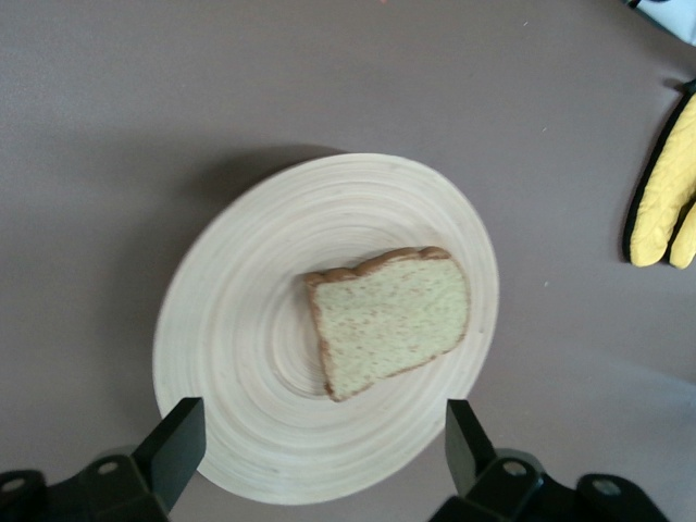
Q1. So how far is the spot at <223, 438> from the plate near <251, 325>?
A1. The distance is about 9.2 centimetres.

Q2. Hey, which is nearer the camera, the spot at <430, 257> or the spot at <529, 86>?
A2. The spot at <430, 257> is nearer the lens.

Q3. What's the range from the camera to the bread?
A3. 36.7 centimetres or so.

